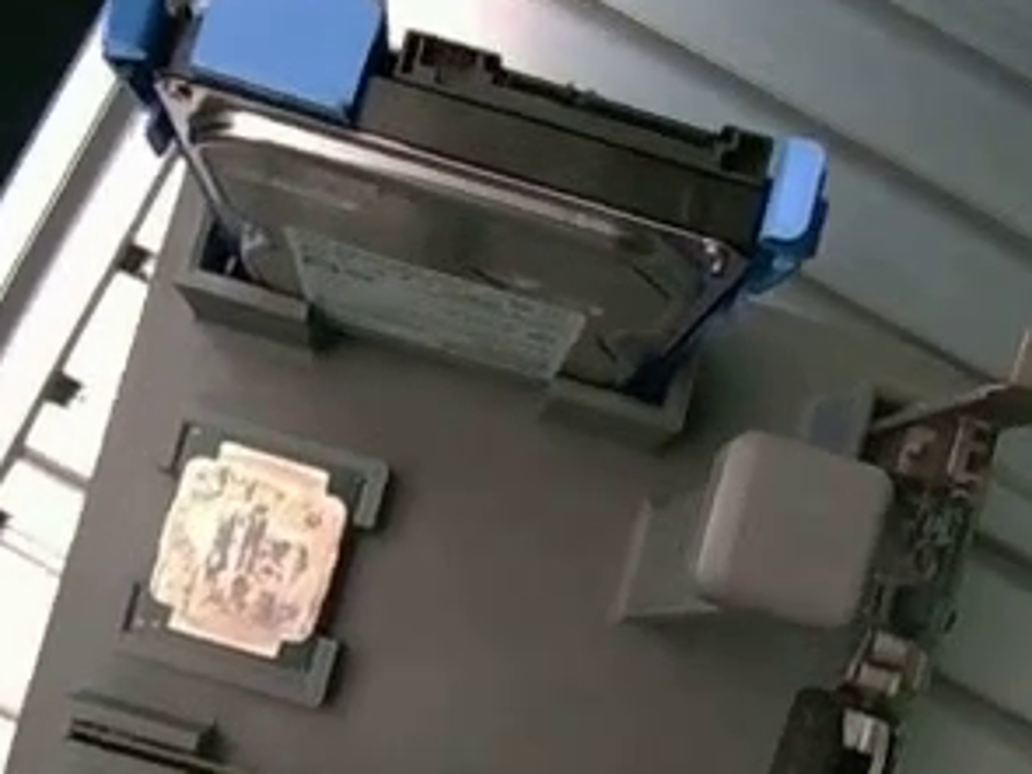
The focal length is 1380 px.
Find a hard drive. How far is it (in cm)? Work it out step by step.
Location: (460, 208)
Endpoints: (139, 90), (746, 293)
Size in pixels = √((746 − 139)² + (293 − 90)²) = 640 px
Actual size ≈ 10.8 cm
Distance from the camera = focal length × actual size / size in pixels = 1380 × 10.8 / 640 = 23.3 cm
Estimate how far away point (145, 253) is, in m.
0.375
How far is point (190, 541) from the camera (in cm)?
34.7
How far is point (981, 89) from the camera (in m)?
0.381
